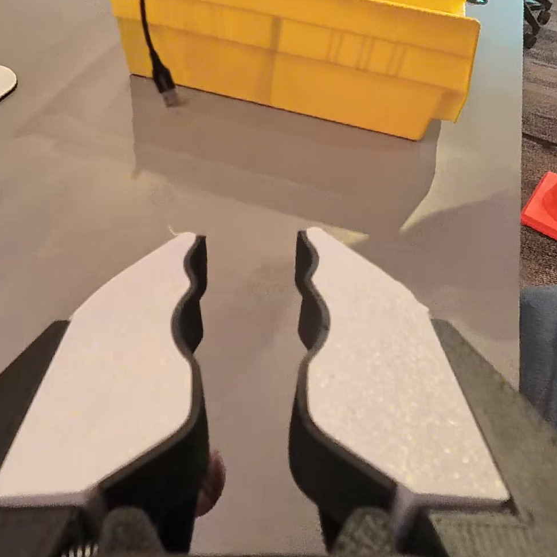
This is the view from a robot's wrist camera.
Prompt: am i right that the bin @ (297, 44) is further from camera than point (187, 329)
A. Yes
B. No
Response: A. Yes

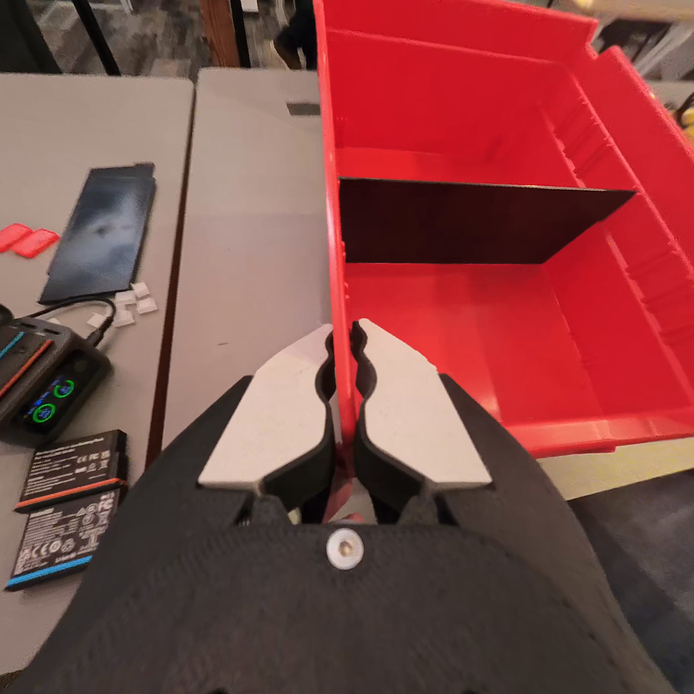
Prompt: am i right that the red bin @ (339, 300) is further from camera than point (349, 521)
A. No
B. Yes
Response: A. No

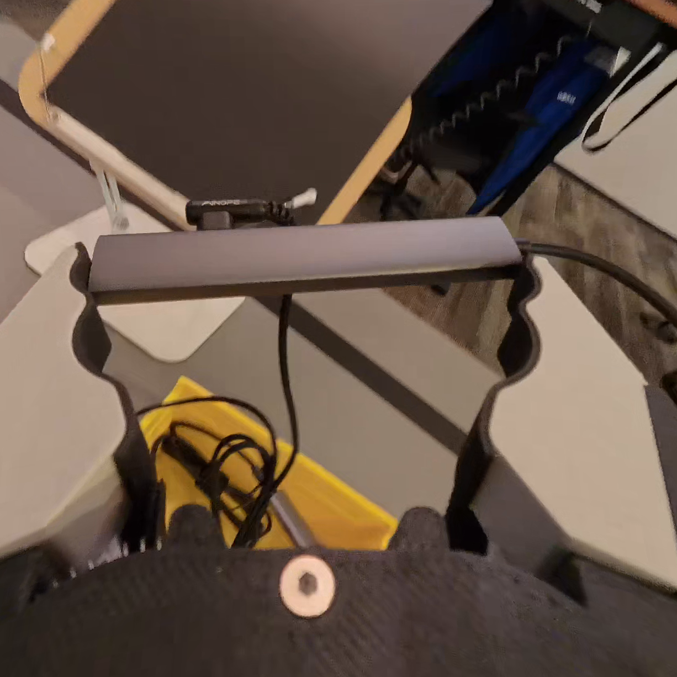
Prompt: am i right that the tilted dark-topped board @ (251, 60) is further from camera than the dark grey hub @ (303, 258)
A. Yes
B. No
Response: A. Yes

